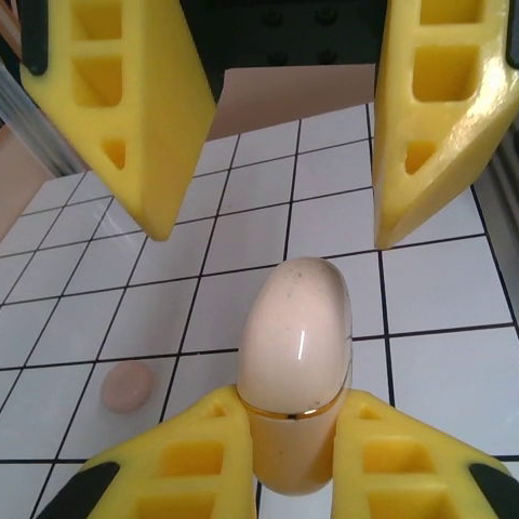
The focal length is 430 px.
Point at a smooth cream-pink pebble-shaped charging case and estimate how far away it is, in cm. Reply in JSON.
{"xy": [294, 375], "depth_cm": 7.6}
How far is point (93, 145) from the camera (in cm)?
8.2
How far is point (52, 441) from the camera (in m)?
0.398
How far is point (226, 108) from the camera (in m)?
0.706
